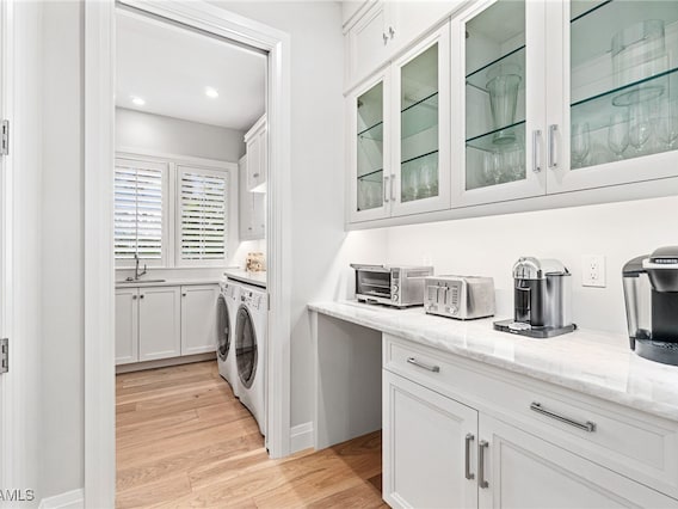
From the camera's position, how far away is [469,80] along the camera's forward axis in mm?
1557

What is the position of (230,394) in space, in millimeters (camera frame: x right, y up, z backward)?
(-917, -1188, -2979)

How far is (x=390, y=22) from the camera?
1913 millimetres

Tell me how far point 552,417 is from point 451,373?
0.35m

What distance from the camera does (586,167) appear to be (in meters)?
1.19

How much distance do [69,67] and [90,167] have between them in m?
0.43

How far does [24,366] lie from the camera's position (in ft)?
3.97

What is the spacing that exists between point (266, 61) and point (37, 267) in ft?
5.24

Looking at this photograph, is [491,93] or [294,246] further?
[294,246]

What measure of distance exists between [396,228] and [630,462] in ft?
5.78

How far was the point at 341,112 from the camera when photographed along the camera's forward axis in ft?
7.52

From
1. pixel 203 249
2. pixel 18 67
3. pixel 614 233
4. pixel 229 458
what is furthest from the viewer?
pixel 203 249

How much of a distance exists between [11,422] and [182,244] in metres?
3.17

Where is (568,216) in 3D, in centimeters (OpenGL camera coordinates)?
(98, 16, -152)

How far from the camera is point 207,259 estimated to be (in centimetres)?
424

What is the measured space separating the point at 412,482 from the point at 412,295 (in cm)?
88

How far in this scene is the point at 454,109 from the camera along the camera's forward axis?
5.25ft

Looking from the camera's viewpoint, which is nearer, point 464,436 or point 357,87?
point 464,436

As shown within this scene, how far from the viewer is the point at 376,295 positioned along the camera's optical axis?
2076mm

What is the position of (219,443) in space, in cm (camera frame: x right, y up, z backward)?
(-75, -117, -218)

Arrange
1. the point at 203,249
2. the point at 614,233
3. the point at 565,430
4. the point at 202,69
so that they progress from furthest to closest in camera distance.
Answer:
1. the point at 203,249
2. the point at 202,69
3. the point at 614,233
4. the point at 565,430

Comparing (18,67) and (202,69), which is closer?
(18,67)

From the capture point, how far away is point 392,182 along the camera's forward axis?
197cm
